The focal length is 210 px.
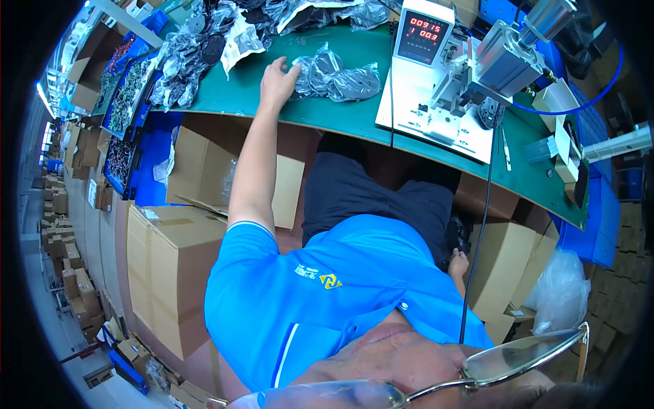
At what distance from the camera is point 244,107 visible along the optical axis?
500 millimetres

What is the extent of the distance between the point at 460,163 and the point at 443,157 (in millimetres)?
50

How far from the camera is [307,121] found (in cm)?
47.5

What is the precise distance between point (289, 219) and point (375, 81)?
0.618 m

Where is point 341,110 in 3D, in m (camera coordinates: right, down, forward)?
(0.003, -0.217, 0.464)

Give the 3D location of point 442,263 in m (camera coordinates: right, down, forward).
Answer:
(0.325, 0.193, 0.588)

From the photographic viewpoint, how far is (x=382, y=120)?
0.433 m

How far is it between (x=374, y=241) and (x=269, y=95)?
1.208ft

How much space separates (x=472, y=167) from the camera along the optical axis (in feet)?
1.449

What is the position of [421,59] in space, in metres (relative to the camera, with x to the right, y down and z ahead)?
(0.202, -0.352, 0.399)

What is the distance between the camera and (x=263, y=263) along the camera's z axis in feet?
0.854

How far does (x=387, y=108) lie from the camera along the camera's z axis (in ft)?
1.402

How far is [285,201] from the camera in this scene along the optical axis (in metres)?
0.828

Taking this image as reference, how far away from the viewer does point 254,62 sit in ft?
1.624

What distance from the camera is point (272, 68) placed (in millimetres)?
389
